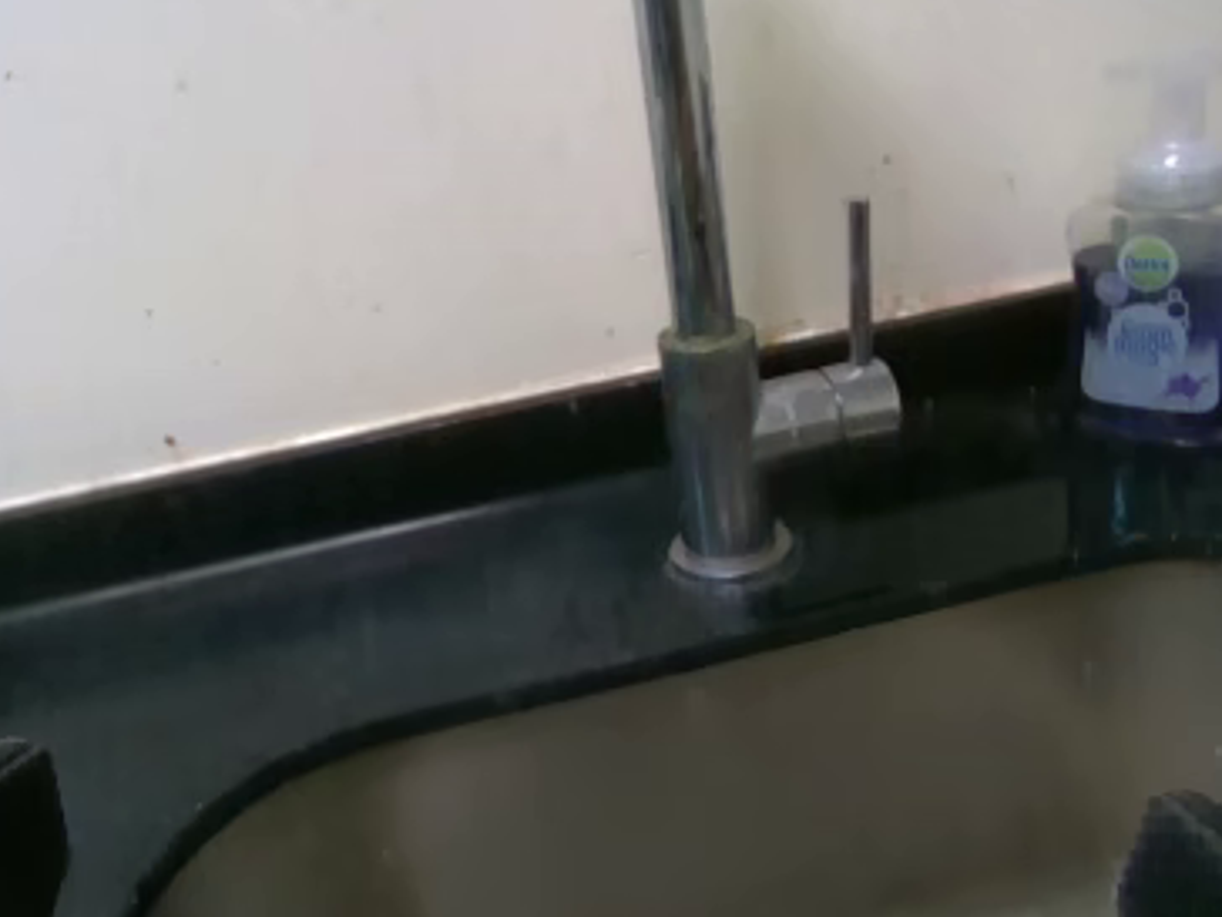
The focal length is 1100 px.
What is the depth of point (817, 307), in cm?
54.5
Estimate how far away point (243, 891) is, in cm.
36.1
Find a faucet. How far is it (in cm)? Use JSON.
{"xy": [743, 421], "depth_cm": 42.4}
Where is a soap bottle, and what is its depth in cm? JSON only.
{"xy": [1169, 243], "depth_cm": 48.4}
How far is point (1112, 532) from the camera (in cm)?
43.6
